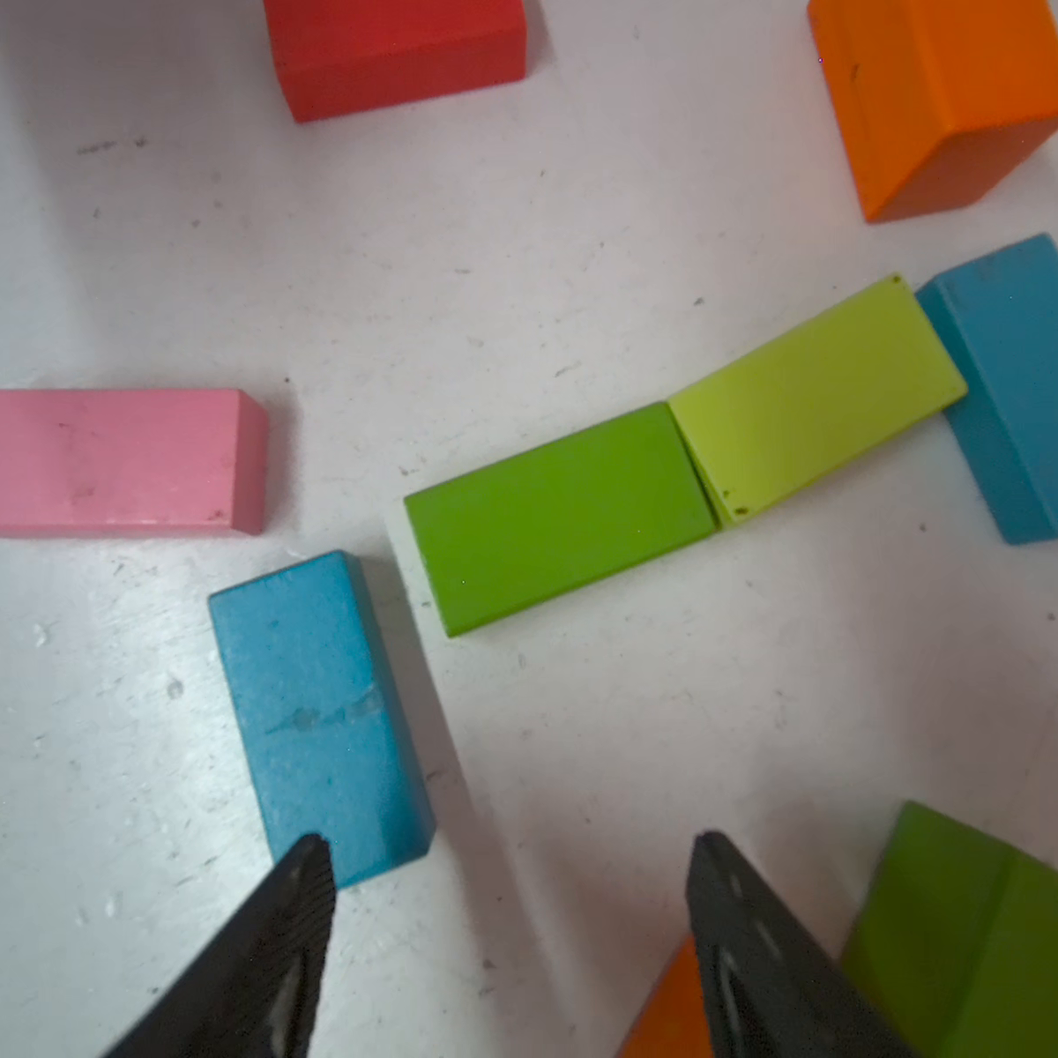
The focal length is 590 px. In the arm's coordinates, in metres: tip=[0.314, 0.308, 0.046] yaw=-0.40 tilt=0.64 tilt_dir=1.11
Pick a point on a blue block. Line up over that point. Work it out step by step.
Blue block: at (337, 773)
Spot straight below the gripper: (513, 805)
Offset right in the image ≈ -0.035 m
Offset up in the image ≈ 0.009 m
Image right, in the arm's axes = (cos(yaw), sin(yaw)) = (cos(-0.40), sin(-0.40)) = (0.921, -0.389)
Image up, in the arm's axes = (-sin(yaw), cos(yaw)) = (0.389, 0.921)
Move = offset right × image right + offset up × image up = -0.035 × (0.921, -0.389) + 0.009 × (0.389, 0.921) = (-0.029, 0.022) m
Goal = tip + move = (0.314, 0.308) + (-0.029, 0.022) = (0.285, 0.330) m
Length of the move = √((-0.029)² + 0.022²) = 0.036 m
Lined up before the move (within 0.02 m)? 0.036 ≥ 0.02, so no
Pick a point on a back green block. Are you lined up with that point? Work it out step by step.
Back green block: at (1001, 964)
Spot straight below the gripper: (513, 805)
Offset right in the image ≈ 0.081 m
Offset up in the image ≈ -0.016 m
Image right, in the arm's axes = (cos(yaw), sin(yaw)) = (cos(-0.40), sin(-0.40)) = (0.921, -0.389)
Image up, in the arm's axes = (-sin(yaw), cos(yaw)) = (0.389, 0.921)
Move = offset right × image right + offset up × image up = 0.081 × (0.921, -0.389) + (-0.016) × (0.389, 0.921) = (0.068, -0.046) m
Goal = tip + move = (0.314, 0.308) + (0.068, -0.046) = (0.382, 0.262) m
Length of the move = √(0.068² + (-0.046)²) = 0.082 m
Lined up (within 0.02 m)? 0.082 ≥ 0.02, so no
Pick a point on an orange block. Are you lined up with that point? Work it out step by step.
Orange block: at (948, 75)
Spot straight below the gripper: (513, 805)
Offset right in the image ≈ 0.088 m
Offset up in the image ≈ 0.141 m
Image right, in the arm's axes = (cos(yaw), sin(yaw)) = (cos(-0.40), sin(-0.40)) = (0.921, -0.389)
Image up, in the arm's axes = (-sin(yaw), cos(yaw)) = (0.389, 0.921)
Move = offset right × image right + offset up × image up = 0.088 × (0.921, -0.389) + 0.141 × (0.389, 0.921) = (0.136, 0.096) m
Goal = tip + move = (0.314, 0.308) + (0.136, 0.096) = (0.450, 0.404) m
Length of the move = √(0.136² + 0.096²) = 0.166 m
Lined up (within 0.02 m)? 0.166 ≥ 0.02, so no
